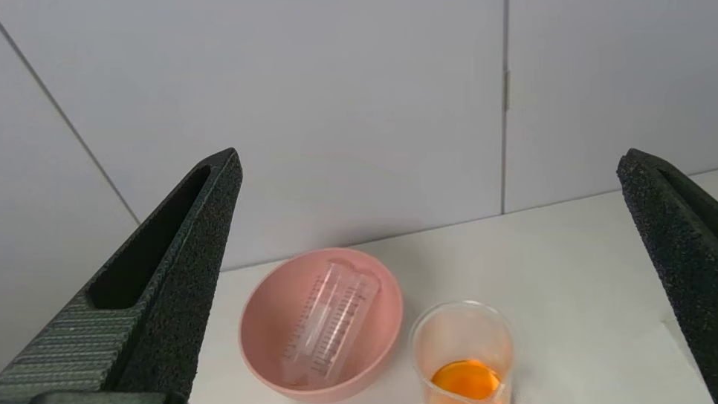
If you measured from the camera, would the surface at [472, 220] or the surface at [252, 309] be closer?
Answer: The surface at [252, 309].
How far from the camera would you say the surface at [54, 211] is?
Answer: 503 mm.
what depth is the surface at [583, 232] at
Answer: 534 mm.
